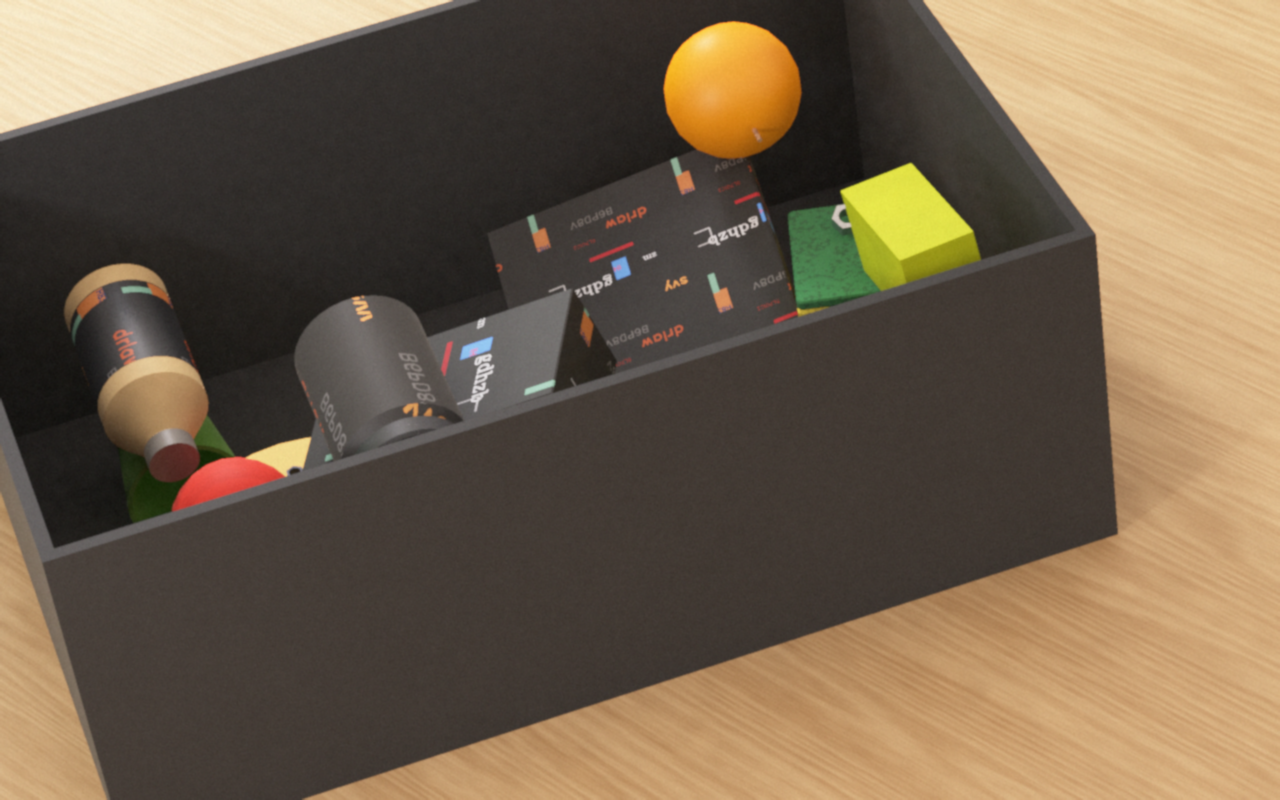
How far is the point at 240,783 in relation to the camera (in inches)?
93.18

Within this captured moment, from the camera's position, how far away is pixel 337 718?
236.2 centimetres

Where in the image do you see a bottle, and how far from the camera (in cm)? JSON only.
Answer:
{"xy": [138, 367], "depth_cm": 248.6}

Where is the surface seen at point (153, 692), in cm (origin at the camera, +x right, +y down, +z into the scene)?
(-26.4, 15.9, 230.9)

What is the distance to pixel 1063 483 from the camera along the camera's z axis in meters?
2.44

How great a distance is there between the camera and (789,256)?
271.4 cm

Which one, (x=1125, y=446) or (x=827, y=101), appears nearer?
(x=1125, y=446)

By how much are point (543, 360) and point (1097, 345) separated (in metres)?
0.31

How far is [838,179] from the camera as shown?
2.76m

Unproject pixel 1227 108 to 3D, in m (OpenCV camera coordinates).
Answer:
(0.384, -0.191, 2.782)

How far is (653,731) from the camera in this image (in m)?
2.40

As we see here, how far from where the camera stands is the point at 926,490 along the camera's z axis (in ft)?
7.89

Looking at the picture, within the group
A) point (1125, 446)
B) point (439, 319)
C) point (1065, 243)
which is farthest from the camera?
point (439, 319)

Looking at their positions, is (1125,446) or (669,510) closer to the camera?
(669,510)

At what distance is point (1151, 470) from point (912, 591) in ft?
0.57

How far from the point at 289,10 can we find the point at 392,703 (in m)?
0.79

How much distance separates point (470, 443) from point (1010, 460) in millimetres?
329

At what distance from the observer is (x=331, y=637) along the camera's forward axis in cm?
232.7
